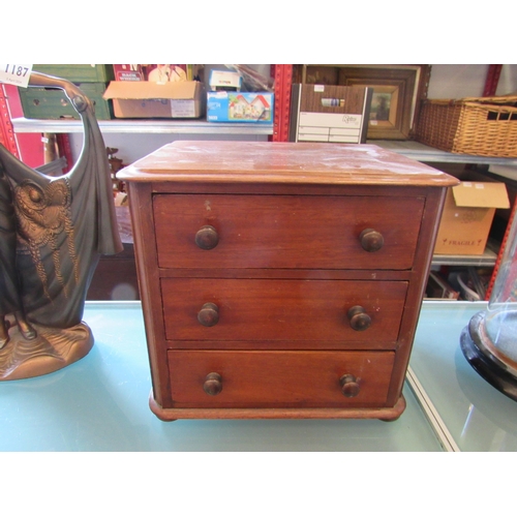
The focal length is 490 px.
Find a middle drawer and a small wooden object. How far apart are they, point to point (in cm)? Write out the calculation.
Middle drawer: pixel (281, 309), depth ≈ 53.4 cm
Small wooden object: pixel (282, 275), depth ≈ 51.8 cm
Gap across the image ≈ 3.8 cm
Depth gap = 53.4 - 51.8 = 1.6 cm
Straight-line distance = √(gap across the image² + depth gap²) = √(3.8² + 1.6²) = 4.1 cm
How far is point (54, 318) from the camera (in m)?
0.634
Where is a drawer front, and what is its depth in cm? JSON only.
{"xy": [285, 232], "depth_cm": 49.9}
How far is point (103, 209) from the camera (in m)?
0.597
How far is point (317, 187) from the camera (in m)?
0.481
